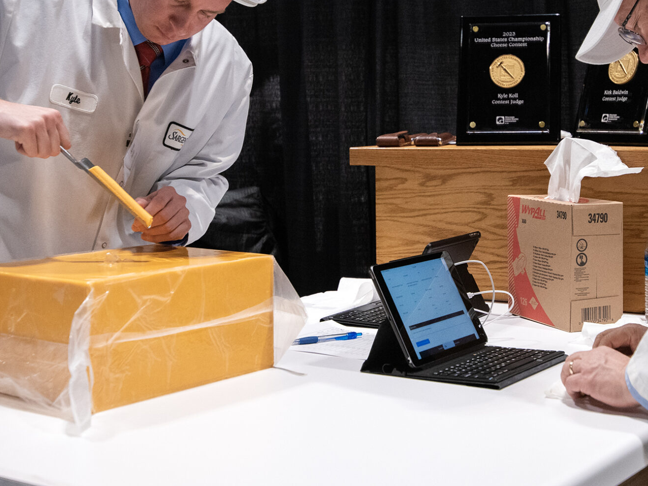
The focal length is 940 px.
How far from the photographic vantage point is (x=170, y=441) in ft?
3.55

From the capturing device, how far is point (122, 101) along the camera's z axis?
1888mm

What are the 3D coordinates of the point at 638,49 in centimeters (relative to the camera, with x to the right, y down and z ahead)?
(52, -32, 152)

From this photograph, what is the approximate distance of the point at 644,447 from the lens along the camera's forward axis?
1095mm

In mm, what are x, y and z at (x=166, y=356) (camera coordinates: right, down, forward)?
(-214, 155, 1296)

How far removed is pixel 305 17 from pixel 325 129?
0.39 m

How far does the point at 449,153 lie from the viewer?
2157 mm

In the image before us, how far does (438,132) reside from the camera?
2813 millimetres

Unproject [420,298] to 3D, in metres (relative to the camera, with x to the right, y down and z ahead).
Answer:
(0.16, 0.09, 1.54)

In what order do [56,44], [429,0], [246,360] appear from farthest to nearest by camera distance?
1. [429,0]
2. [56,44]
3. [246,360]

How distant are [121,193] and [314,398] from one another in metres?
0.47

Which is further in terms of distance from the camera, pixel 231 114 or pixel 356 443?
pixel 231 114

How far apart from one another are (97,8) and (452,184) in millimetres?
878

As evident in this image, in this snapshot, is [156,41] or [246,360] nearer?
[246,360]

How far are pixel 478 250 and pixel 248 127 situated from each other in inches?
57.4

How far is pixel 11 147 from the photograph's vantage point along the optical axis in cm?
182

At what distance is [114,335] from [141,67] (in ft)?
2.74

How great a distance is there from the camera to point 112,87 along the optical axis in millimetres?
1869

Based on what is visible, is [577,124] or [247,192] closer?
[577,124]

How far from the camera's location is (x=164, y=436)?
1.10m

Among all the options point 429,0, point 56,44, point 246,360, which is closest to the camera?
point 246,360

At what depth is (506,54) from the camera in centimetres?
225

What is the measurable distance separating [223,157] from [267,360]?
717 mm
